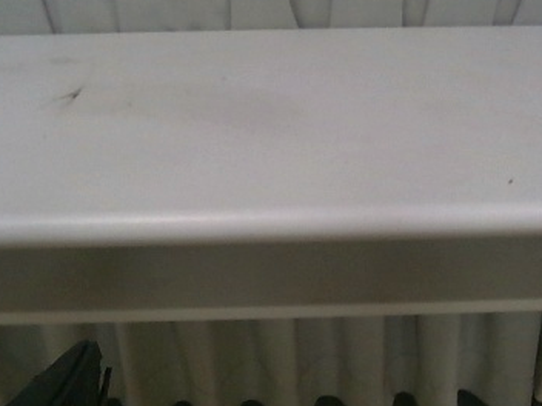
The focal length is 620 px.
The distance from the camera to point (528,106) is 21.7 in.
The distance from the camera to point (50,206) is 17.3 in.
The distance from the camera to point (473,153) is 19.1 in.
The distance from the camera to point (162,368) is 36.8 in.
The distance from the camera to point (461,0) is 28.1 in.
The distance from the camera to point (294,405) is 36.9 in.
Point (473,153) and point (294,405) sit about 23.0 in from each other.
